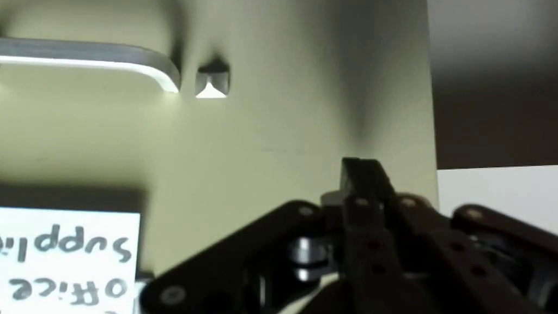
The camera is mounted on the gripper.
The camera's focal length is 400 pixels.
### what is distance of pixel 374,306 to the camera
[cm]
7.5 centimetres

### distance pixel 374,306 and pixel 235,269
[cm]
3.4 centimetres

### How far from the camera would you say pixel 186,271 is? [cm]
9.4 centimetres

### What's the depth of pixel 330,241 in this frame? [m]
0.122 metres

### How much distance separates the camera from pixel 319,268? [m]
0.125 metres

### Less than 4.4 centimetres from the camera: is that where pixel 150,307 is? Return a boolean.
false

